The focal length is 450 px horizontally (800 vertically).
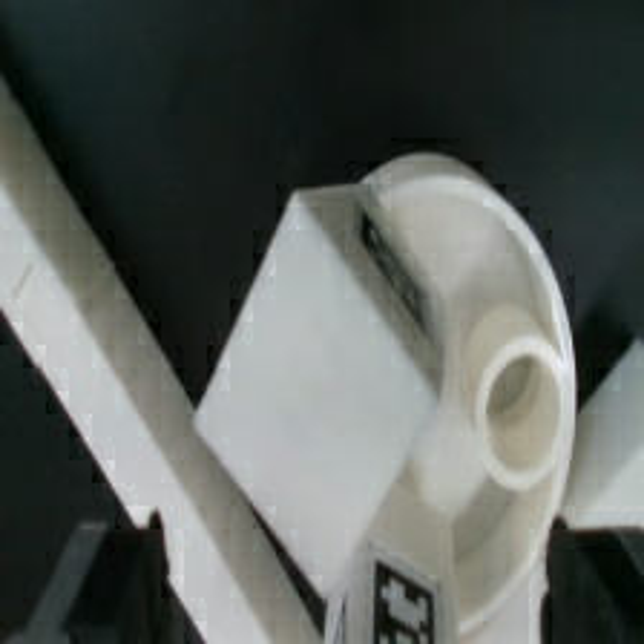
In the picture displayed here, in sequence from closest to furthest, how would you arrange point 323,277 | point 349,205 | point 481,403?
1. point 323,277
2. point 349,205
3. point 481,403

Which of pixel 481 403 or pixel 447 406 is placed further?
pixel 447 406

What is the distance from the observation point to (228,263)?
186 mm

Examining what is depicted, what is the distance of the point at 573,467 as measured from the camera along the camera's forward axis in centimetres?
17.9

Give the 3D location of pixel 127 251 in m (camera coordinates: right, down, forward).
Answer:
(-0.082, -0.015, 0.187)

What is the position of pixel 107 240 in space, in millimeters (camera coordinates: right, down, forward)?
(-89, -18, 186)

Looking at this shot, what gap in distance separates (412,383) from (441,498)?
0.380ft

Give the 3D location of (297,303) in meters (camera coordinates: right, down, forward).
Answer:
(-0.005, -0.001, 0.085)

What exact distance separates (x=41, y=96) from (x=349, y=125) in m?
0.120

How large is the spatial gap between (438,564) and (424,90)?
0.098m

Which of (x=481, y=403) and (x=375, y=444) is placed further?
(x=481, y=403)

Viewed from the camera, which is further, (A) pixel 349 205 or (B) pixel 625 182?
(B) pixel 625 182

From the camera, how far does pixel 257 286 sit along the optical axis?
8.6 centimetres

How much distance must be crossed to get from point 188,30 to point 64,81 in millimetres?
50

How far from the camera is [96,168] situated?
7.15 inches

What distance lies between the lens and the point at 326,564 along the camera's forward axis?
0.309 ft

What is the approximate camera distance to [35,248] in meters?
0.156

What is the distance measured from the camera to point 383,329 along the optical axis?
0.280 ft

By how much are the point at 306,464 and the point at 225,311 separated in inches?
4.23

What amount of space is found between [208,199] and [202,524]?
71 millimetres

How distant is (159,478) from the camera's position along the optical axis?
0.169m

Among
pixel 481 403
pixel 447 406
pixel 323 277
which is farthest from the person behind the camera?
pixel 447 406

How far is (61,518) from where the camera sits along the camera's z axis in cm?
20.9
